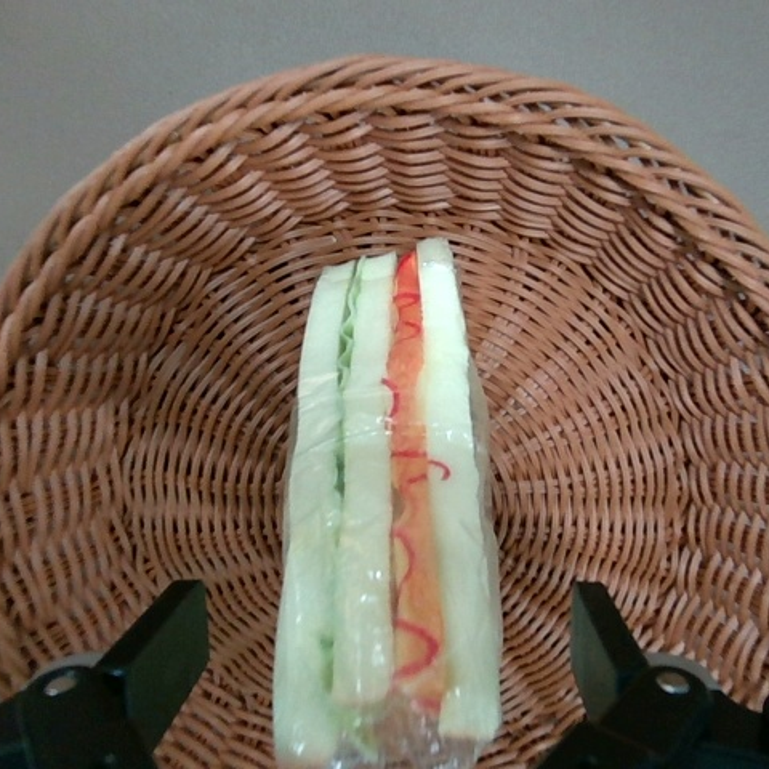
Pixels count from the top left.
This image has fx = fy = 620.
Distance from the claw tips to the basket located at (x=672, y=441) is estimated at 13.0 centimetres.
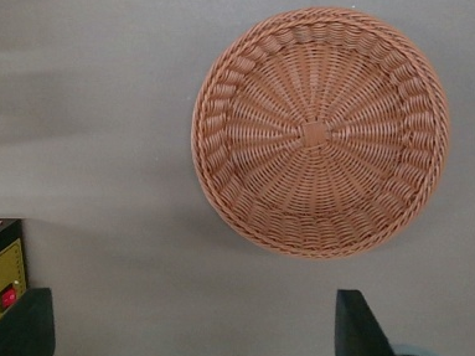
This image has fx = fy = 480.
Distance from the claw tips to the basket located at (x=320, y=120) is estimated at 44.8 centimetres.
